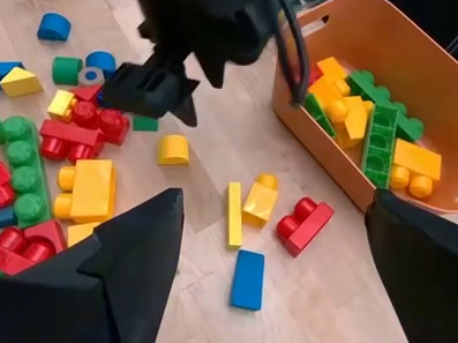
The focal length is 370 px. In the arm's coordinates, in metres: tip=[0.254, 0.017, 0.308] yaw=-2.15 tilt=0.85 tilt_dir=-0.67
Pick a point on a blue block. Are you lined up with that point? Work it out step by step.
Blue block: pixel (247, 286)
Going straight down, the gripper lands at: (222, 297)
Offset right in the picture ≈ 0.025 m
Offset up in the picture ≈ 0.008 m
Picture right, in the arm's axes = (cos(yaw), sin(yaw)) = (cos(-2.15), sin(-2.15)) = (-0.547, -0.837)
Picture up, in the arm's axes = (-sin(yaw), cos(yaw)) = (0.837, -0.547)
Move = offset right × picture right + offset up × picture up = 0.025 × (-0.547, -0.837) + 0.008 × (0.837, -0.547) = (-0.007, -0.025) m
Target = tip + move = (0.254, 0.017) + (-0.007, -0.025) = (0.247, -0.008) m
Length of the move = √((-0.007)² + (-0.025)²) = 0.026 m
Lined up (within 0.02 m)? 0.026 ≥ 0.02, so no
